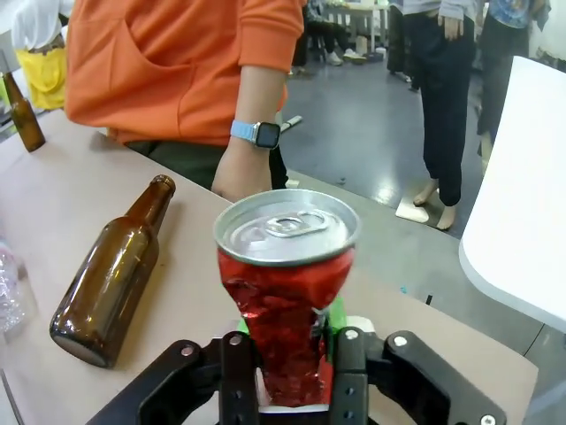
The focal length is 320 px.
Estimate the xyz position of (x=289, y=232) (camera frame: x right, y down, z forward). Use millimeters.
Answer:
(2, 4, 94)

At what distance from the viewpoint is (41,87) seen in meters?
1.634

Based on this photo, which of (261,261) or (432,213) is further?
(432,213)

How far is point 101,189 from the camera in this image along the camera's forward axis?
0.376 m

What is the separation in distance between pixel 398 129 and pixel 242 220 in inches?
91.09

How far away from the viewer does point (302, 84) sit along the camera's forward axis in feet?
9.971

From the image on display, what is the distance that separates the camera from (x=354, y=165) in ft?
6.177

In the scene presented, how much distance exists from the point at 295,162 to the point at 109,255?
5.890 feet

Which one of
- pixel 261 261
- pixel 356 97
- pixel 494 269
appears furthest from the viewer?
pixel 356 97

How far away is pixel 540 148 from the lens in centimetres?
36.4

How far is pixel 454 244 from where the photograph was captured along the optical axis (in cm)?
130.4

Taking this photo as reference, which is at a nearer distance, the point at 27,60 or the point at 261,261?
the point at 261,261

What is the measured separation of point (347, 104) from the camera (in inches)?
100.82

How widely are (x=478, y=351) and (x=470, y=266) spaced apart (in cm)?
8.2

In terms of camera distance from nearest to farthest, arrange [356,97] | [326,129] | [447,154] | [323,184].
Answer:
[447,154]
[323,184]
[326,129]
[356,97]

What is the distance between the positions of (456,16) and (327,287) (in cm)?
134.1

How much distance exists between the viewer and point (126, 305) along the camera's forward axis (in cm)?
20.8

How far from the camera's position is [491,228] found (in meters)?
0.262

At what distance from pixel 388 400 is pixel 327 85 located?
3135 millimetres

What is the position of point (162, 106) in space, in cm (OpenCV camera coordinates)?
(-16.6, -15.3, 40.2)

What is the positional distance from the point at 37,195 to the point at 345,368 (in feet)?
1.688

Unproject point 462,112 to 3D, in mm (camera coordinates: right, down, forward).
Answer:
(755, -447, 1165)

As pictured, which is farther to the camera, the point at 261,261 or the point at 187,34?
the point at 187,34
